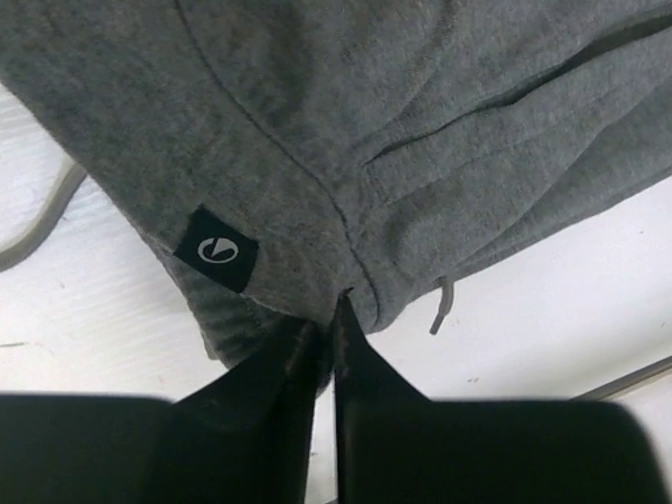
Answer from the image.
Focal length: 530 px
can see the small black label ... yes
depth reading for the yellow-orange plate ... can't see any yellow-orange plate
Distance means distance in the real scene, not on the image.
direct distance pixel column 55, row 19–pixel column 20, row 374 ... 15.5 cm
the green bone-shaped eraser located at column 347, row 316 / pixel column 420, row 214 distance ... not found
